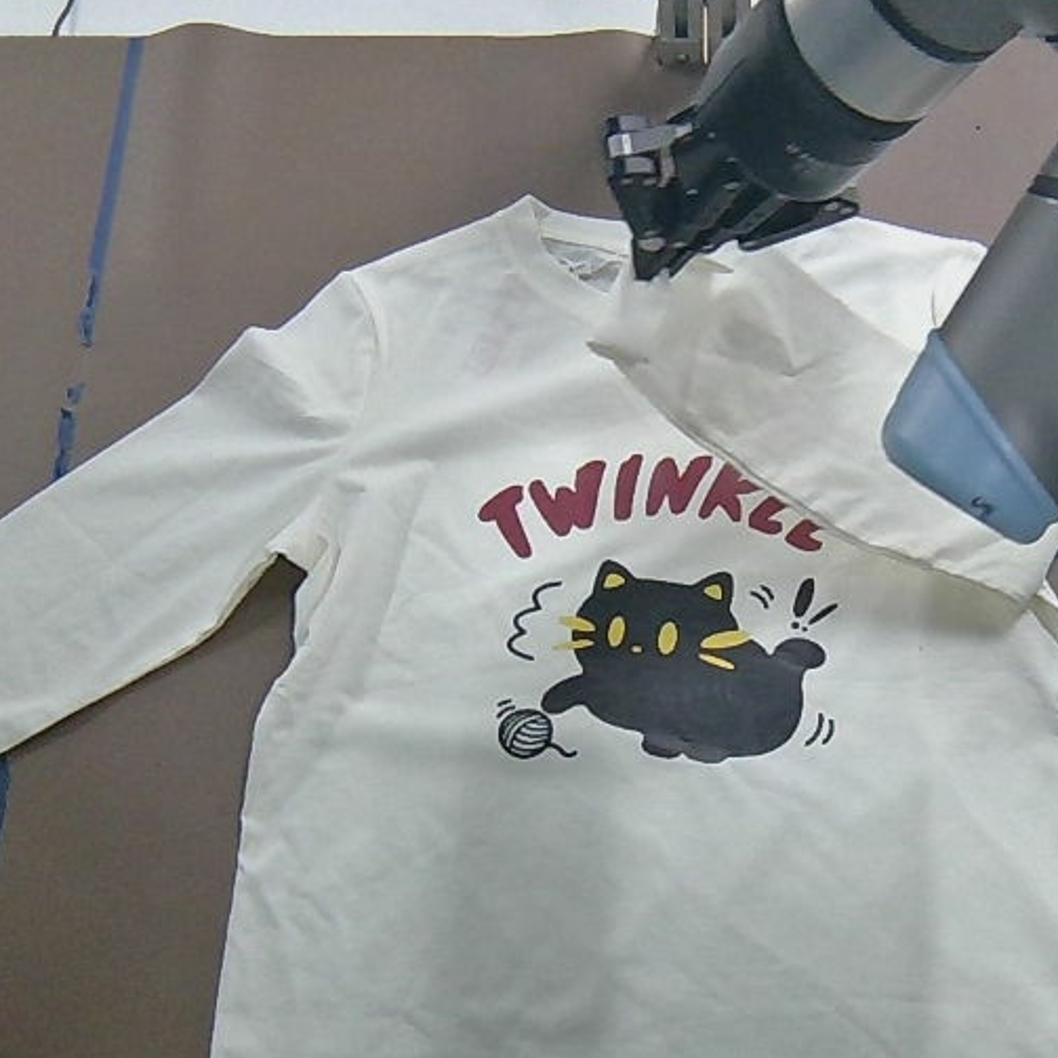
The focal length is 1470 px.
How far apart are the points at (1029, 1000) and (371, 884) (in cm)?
36.9
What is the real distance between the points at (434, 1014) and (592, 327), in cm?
44.4
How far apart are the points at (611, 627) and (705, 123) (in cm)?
34.7
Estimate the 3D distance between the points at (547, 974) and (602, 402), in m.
0.364
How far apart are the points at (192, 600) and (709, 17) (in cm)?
51.8
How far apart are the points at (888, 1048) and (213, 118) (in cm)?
76.6
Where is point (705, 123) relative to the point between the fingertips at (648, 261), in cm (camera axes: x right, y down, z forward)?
3.1, -1.5, -12.6
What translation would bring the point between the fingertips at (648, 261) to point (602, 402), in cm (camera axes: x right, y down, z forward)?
-4.3, 2.0, 21.7
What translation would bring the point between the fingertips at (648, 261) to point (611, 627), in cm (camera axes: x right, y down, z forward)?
-3.3, 16.6, 16.2
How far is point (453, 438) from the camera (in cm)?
91.8
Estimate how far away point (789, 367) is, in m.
0.832
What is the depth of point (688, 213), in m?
0.643
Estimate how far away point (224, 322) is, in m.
0.946
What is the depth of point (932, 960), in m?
0.809
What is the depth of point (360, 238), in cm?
97.9
